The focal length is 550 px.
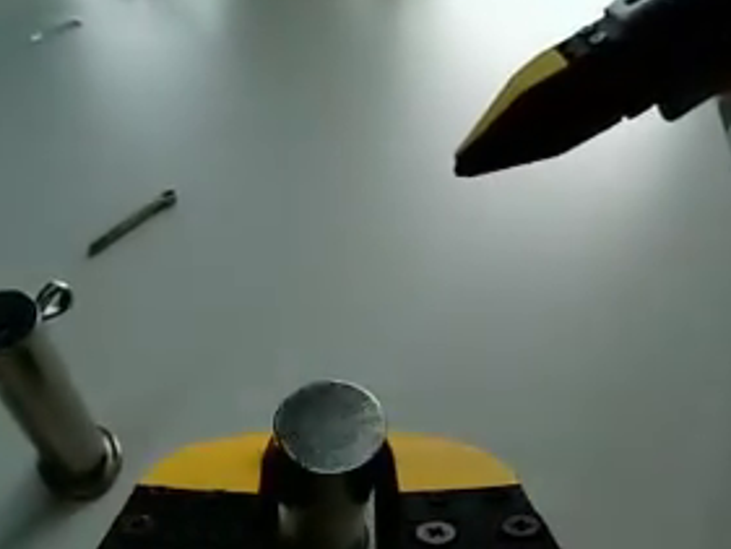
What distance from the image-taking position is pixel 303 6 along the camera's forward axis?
0.496 metres

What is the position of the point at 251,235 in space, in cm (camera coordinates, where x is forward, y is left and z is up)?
(23.1, 4.9, 1.6)

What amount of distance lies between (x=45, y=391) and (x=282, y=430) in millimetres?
60

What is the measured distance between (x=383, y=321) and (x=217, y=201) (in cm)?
10.0

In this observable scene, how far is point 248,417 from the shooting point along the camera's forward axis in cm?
16.6

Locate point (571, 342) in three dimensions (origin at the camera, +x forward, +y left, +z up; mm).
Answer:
(201, -79, -28)

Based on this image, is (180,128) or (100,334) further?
(180,128)

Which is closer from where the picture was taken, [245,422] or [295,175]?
[245,422]

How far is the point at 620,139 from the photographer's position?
336 millimetres

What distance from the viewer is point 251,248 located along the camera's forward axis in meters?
0.224

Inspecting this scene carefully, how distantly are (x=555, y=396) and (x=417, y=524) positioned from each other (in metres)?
0.118

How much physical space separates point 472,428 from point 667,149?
0.893ft

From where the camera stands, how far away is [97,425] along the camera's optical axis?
0.150 meters

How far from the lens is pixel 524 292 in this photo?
0.722 ft

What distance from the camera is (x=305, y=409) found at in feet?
0.320

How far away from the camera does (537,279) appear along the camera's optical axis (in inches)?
8.89

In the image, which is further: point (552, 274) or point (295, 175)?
point (295, 175)
